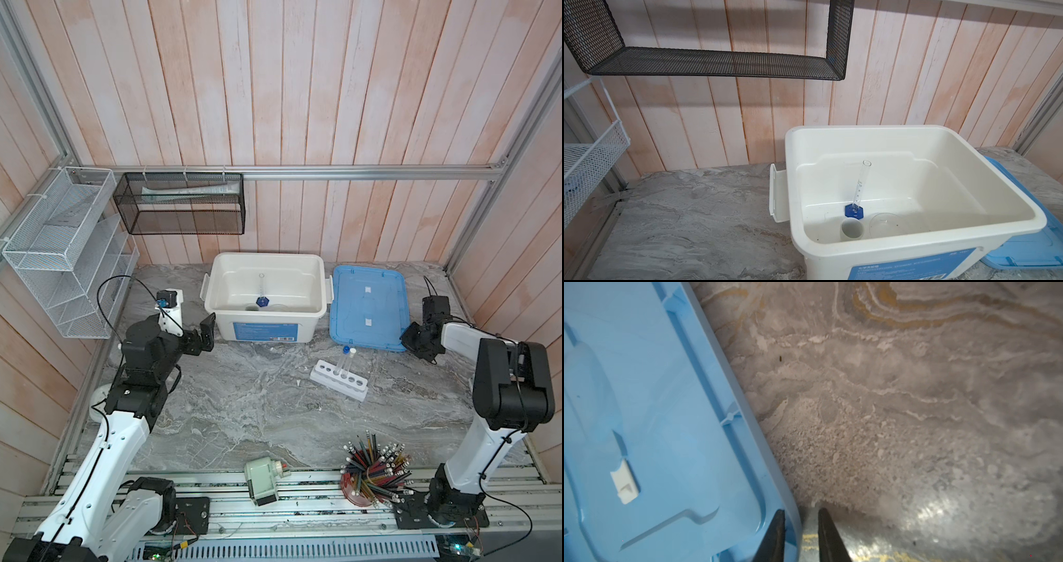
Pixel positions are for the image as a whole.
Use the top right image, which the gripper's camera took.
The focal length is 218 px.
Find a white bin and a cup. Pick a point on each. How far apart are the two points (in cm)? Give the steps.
White bin: pixel (826, 267), depth: about 25.2 cm
Cup: pixel (852, 230), depth: about 41.0 cm
Difference in the image plane: about 4.8 cm
Depth difference = 41.0 - 25.2 = 15.8 cm
Distance = sqrt(difference in the image plane^2 + depth difference^2) = sqrt(4.8^2 + 15.8^2) = 16.5 cm
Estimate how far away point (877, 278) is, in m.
0.304
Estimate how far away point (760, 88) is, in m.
0.467
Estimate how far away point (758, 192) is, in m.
0.496
